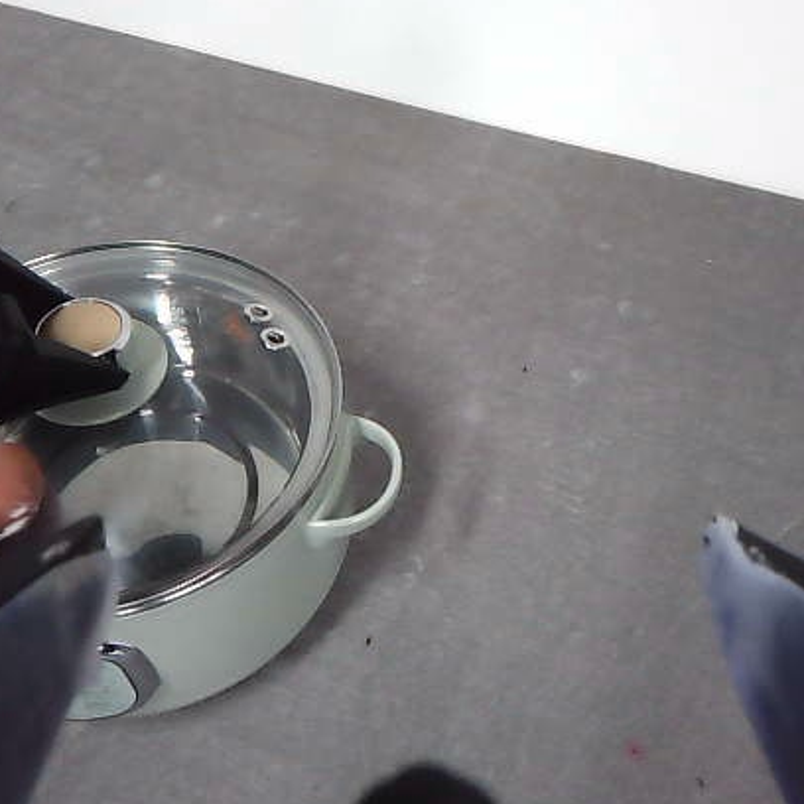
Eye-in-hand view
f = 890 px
Would tapping the egg seen at (x=4, y=483) from the left move it closer to the middle of the image? -> yes
Mirror this picture across its horizontal midline: is the pot seen at (x=219, y=489) now right or left of centre? -> left
If the right half of the photo were blacked out, could you still see the part of the pot seen at (x=219, y=489)? -> yes
